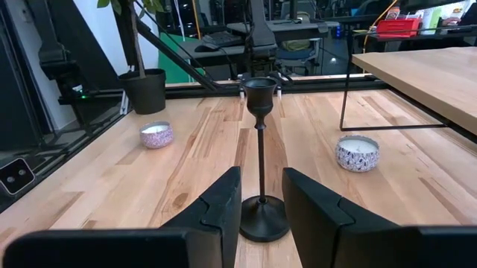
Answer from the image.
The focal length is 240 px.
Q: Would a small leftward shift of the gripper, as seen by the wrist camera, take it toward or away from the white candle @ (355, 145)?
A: away from
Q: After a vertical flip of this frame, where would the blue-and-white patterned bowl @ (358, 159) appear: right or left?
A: right
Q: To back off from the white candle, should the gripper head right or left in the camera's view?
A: left
